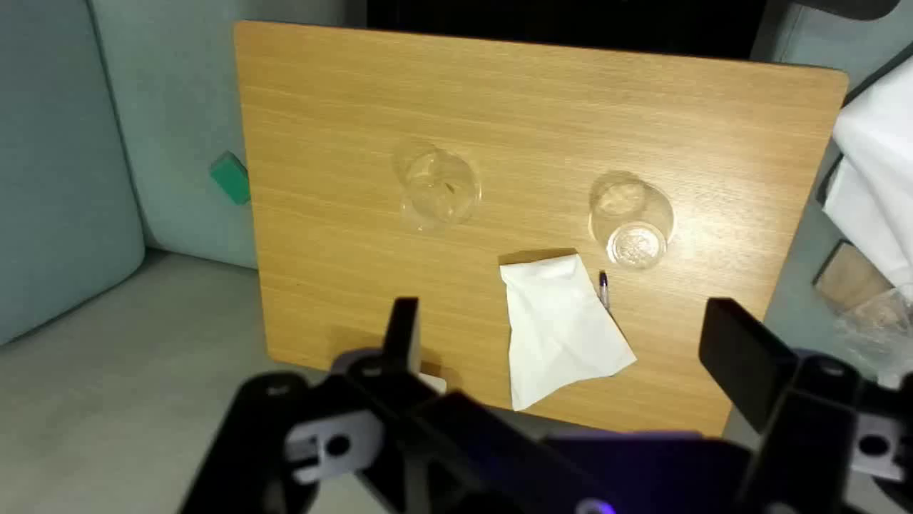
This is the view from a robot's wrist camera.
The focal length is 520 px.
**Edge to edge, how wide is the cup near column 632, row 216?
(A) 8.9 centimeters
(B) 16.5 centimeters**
A

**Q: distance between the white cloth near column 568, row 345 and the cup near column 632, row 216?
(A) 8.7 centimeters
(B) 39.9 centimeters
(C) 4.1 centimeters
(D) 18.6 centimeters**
D

